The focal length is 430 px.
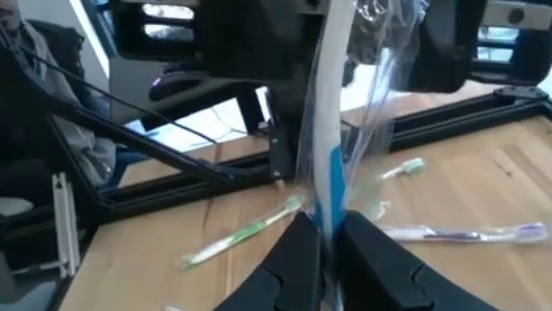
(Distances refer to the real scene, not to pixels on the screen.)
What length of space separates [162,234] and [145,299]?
126 mm

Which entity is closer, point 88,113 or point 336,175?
point 336,175

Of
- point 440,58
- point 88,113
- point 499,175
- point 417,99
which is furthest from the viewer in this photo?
point 417,99

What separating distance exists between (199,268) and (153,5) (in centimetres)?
43.6

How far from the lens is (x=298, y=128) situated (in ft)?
2.19

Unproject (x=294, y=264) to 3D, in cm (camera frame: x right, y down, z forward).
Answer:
(0.3, 1.9, 7.5)

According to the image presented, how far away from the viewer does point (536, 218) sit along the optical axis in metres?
0.47

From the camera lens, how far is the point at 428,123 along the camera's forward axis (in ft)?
2.27

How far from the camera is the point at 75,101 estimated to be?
61.6cm

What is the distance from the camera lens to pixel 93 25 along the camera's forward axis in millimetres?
3520

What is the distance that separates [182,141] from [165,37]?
29.07 inches

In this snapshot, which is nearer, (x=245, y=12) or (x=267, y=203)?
(x=245, y=12)

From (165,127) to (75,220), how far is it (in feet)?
1.22

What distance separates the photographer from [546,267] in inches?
16.34

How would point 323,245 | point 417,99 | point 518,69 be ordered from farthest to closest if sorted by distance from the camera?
point 417,99
point 518,69
point 323,245

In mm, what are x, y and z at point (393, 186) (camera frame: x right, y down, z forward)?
(165, 43, 590)

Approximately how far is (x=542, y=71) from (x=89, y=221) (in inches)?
26.76

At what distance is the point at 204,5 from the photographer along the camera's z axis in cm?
15.8

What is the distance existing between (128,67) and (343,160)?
1.24 m

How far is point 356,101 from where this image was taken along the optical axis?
9.4cm

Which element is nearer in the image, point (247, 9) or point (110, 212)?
point (247, 9)

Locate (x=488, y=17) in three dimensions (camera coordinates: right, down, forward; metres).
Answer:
(0.084, -0.054, 0.163)

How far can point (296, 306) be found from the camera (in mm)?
61
